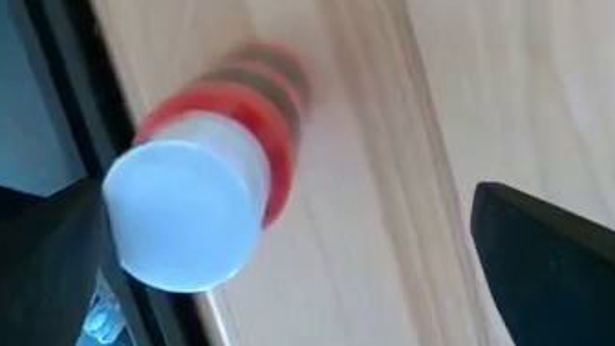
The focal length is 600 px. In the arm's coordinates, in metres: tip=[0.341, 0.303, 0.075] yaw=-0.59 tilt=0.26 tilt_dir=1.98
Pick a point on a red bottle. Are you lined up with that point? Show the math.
Red bottle: at (207, 174)
Spot straight below the gripper: (304, 180)
Gap right in the picture ≈ -0.013 m
Gap up in the picture ≈ 0.011 m
Picture right, in the arm's axes = (cos(yaw), sin(yaw)) = (cos(-0.59), sin(-0.59)) = (0.831, -0.556)
Picture up, in the arm's axes = (-sin(yaw), cos(yaw)) = (0.556, 0.831)
Move = gap right × picture right + gap up × picture up = -0.013 × (0.831, -0.556) + 0.011 × (0.556, 0.831) = (-0.005, 0.016) m
Target = tip + move = (0.341, 0.303) + (-0.005, 0.016) = (0.336, 0.319) m
Length of the move = √((-0.005)² + 0.016²) = 0.017 m
Lined up (within 0.02 m)? 0.017 < 0.02, so yes
